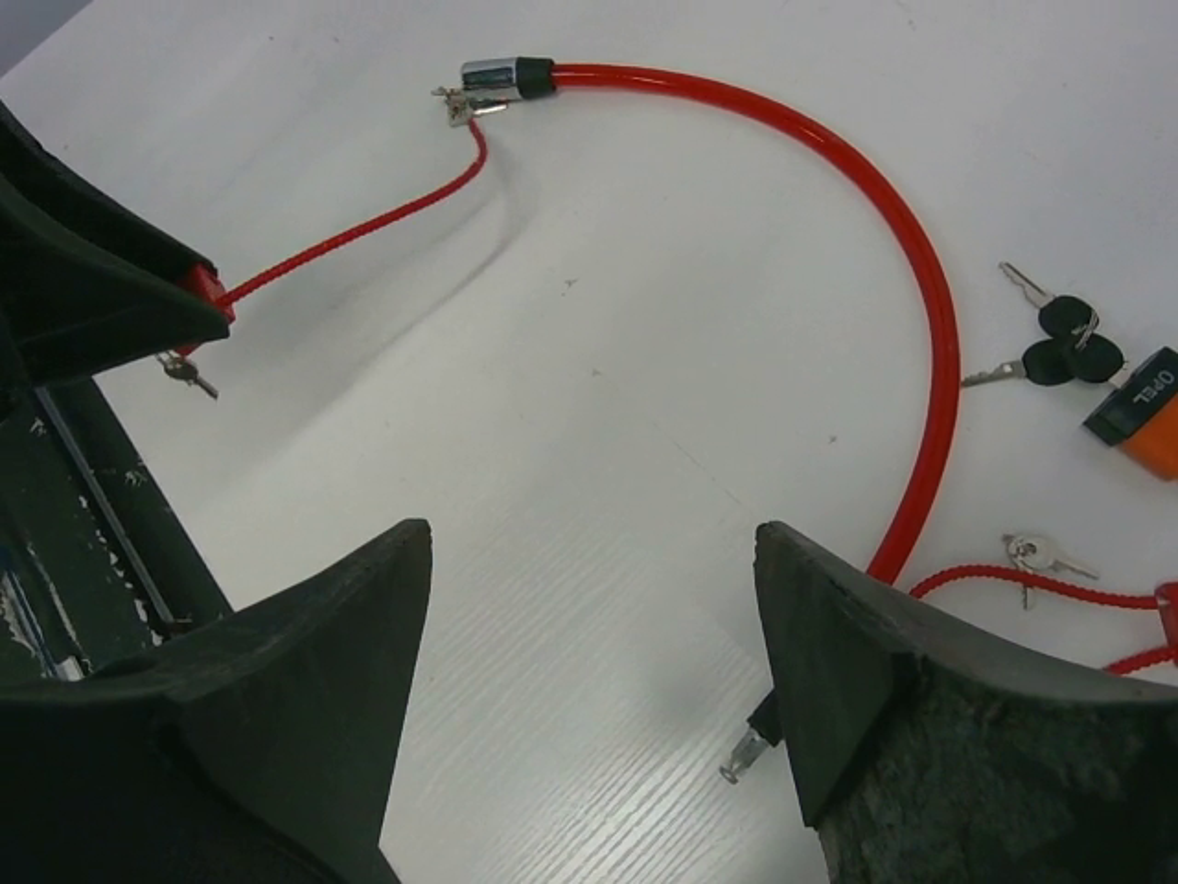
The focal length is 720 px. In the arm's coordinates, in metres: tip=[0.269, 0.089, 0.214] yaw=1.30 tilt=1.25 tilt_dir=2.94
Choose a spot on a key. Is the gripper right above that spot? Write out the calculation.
Key: at (1044, 367)
Spot straight below the gripper: (696, 645)
Offset right in the picture ≈ 0.171 m
Offset up in the picture ≈ 0.120 m
Picture right, in the arm's axes = (cos(yaw), sin(yaw)) = (cos(1.30), sin(1.30)) = (0.267, 0.964)
Picture up, in the arm's axes = (-sin(yaw), cos(yaw)) = (-0.964, 0.267)
Move = offset right · picture right + offset up · picture up = 0.171 · (0.267, 0.964) + 0.120 · (-0.964, 0.267) = (-0.070, 0.197) m
Target = tip + move = (0.269, 0.089) + (-0.070, 0.197) = (0.199, 0.286) m
Distance to move = √((-0.070)² + 0.197²) = 0.209 m
Lined up (within 0.02 m)? 0.209 ≥ 0.02, so no
